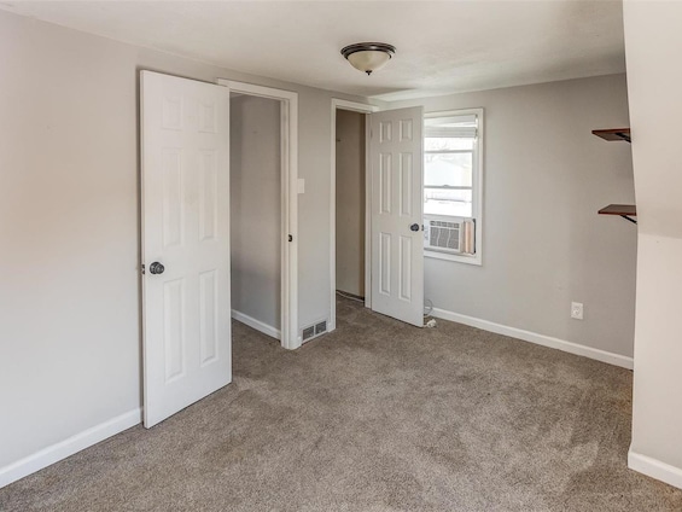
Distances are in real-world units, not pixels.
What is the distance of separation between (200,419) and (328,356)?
1.14 metres

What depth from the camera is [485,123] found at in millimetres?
3842

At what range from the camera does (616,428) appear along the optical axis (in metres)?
2.46

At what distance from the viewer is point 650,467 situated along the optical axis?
2100mm

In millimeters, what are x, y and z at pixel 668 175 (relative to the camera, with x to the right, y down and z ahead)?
(1274, -313, 1770)

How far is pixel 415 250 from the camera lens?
4.09 meters

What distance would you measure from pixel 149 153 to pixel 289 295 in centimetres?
159

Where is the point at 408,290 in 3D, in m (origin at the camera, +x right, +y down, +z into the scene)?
(0.62, 0.32, 4.18)

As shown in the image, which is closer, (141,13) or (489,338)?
(141,13)

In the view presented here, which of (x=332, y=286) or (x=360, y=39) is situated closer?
(x=360, y=39)

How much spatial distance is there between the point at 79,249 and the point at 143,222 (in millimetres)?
336

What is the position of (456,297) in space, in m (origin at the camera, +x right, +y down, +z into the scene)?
(1.08, 0.39, 4.23)

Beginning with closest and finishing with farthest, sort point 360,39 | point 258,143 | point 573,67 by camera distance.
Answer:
1. point 360,39
2. point 573,67
3. point 258,143

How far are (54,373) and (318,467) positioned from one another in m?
1.36

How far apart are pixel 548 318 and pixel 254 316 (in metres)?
2.49

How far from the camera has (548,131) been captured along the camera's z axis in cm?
348

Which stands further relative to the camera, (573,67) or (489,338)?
(489,338)

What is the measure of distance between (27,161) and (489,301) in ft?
11.4

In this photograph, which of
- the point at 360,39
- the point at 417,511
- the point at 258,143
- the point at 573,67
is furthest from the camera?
the point at 258,143

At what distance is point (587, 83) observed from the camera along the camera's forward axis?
10.6 feet

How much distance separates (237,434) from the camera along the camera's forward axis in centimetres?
245

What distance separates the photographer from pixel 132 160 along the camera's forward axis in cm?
239

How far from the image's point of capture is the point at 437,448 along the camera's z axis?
231 cm
